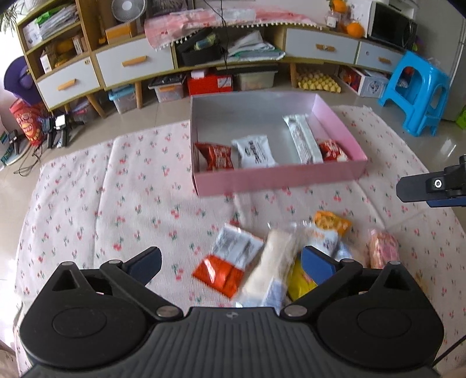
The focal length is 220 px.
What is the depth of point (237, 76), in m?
1.02
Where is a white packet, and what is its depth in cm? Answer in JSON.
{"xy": [256, 151], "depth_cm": 30.1}
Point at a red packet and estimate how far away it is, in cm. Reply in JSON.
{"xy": [217, 155], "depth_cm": 27.8}
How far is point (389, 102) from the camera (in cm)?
109.0
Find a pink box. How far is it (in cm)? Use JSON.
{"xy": [280, 176], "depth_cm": 26.9}
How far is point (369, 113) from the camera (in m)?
0.40
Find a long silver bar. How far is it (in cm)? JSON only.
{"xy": [303, 138], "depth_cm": 31.0}
